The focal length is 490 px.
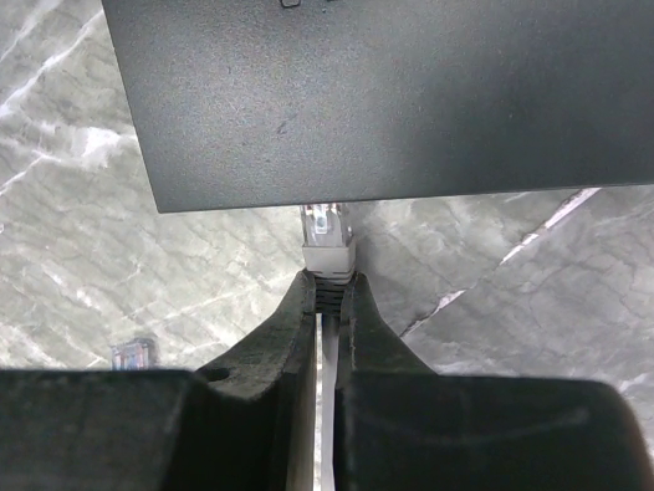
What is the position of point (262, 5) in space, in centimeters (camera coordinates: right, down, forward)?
(-1.3, -5.0, 10.0)

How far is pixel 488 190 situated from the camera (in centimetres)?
10.5

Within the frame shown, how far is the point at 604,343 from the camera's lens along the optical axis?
5.38 inches

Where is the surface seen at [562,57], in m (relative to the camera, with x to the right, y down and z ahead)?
(0.045, -0.036, 0.089)

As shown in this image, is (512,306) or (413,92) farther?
(512,306)

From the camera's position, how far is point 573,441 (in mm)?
30

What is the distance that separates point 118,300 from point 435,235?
11.8 centimetres

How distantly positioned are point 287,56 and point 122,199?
8.9 centimetres

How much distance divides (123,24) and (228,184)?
0.140 ft

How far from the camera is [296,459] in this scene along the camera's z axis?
2.77 inches

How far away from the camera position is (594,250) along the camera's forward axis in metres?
0.127

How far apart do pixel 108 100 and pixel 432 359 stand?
0.423 ft

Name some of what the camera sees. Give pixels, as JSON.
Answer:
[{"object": "clear plug", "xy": [129, 356]}]

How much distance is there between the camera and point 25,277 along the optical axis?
0.191 metres

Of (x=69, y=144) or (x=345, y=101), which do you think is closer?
(x=345, y=101)

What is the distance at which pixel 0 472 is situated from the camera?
31mm

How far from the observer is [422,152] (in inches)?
4.08

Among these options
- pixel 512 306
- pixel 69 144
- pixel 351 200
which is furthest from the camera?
pixel 69 144
